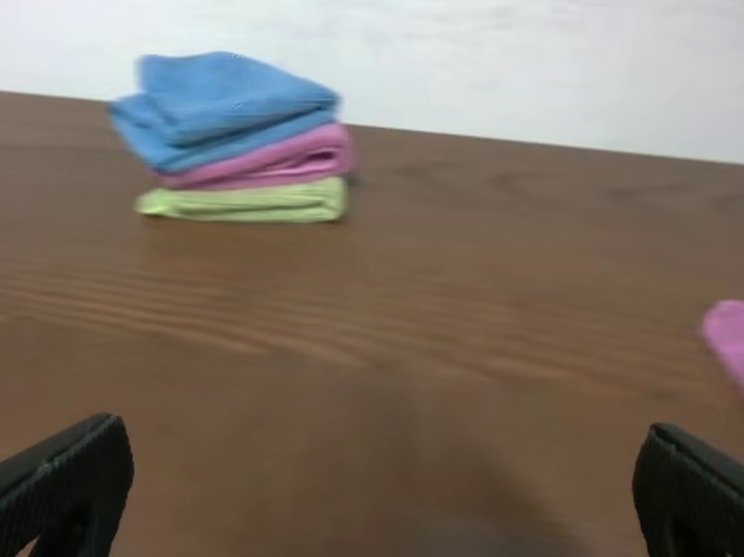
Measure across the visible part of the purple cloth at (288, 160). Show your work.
Actual size ≈ 13.8 cm
Edges: (179, 188), (352, 144)
Apparent size = √((352 − 179)² + (188 − 144)²) = 179 px
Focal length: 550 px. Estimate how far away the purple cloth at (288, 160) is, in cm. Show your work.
Distance from the camera = focal length × actual size / apparent size = 550 × 13.8 / 179 = 42.4 cm
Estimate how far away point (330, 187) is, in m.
0.443
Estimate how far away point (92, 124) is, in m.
0.574
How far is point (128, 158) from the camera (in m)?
0.513
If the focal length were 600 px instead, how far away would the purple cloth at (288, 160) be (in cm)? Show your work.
Distance from the camera = focal length × actual size / apparent size = 600 × 13.8 / 179 = 46.3 cm
